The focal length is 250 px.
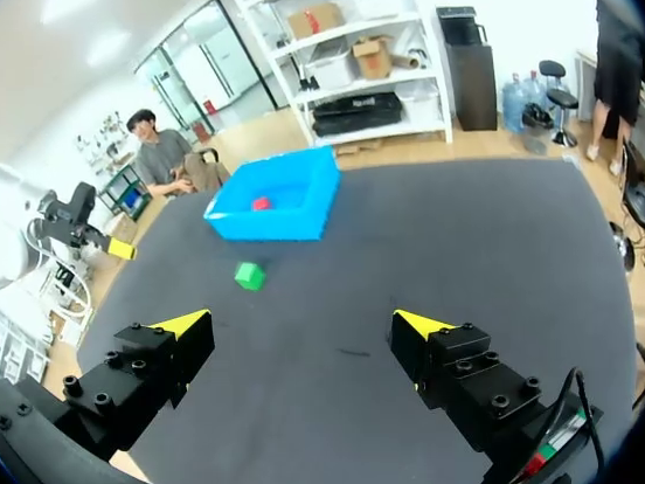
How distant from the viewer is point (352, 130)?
69.15 inches

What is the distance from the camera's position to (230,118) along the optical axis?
11.923ft

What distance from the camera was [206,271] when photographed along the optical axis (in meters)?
0.452

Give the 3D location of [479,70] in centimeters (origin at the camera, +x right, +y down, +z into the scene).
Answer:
(110.2, -114.3, 112.7)

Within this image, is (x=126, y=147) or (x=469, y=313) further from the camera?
(x=126, y=147)

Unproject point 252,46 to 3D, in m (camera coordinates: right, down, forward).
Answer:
(-0.973, -2.823, 2.642)

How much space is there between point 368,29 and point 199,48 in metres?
3.022

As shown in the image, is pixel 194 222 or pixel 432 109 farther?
pixel 432 109

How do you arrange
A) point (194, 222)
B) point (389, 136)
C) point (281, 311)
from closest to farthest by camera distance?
point (281, 311), point (194, 222), point (389, 136)

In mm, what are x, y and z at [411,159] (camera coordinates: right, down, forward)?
(623, -561, 1566)

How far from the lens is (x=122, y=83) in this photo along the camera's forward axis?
2616mm

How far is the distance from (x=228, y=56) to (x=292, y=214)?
12.886 ft

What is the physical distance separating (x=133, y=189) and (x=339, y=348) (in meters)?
4.299

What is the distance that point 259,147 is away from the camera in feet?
8.486

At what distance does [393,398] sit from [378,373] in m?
0.034

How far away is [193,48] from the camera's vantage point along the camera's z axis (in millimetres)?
2617

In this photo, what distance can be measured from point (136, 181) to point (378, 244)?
4.330 metres

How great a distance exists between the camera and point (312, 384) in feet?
0.834

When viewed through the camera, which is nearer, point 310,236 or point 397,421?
point 397,421

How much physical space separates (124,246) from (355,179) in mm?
426

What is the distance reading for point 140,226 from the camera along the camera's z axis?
2720mm

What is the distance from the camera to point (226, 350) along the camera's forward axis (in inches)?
12.63

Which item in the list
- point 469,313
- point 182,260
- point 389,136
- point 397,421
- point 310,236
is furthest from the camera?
point 389,136
